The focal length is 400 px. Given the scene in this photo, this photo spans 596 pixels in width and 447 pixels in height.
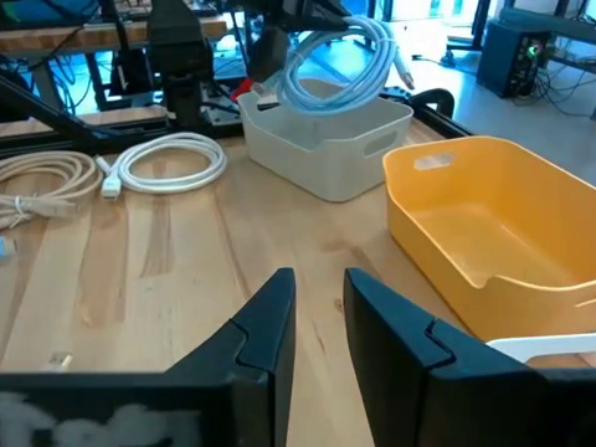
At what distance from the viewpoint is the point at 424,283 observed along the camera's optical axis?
35.6cm

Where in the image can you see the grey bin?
(327,140)

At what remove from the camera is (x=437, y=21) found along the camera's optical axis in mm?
4553

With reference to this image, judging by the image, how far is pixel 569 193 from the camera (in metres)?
0.35

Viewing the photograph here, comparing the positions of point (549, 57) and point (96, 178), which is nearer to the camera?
point (96, 178)

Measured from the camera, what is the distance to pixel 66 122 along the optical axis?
1.768ft

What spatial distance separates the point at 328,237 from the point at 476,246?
0.14 m

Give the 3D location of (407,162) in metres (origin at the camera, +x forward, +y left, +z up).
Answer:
(0.400, -0.108, 0.061)

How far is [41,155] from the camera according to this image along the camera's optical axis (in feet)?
1.72

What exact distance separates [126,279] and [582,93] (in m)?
3.69

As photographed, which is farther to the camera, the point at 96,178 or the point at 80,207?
the point at 96,178

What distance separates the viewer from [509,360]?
0.06m

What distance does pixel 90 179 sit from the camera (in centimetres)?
50.0

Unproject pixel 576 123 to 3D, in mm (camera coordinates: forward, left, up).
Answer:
(2743, -1890, 678)

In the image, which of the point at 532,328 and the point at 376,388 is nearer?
the point at 376,388

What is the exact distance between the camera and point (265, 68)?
0.40m

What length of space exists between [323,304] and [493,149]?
0.24 m

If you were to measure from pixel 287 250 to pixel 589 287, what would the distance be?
0.24 meters
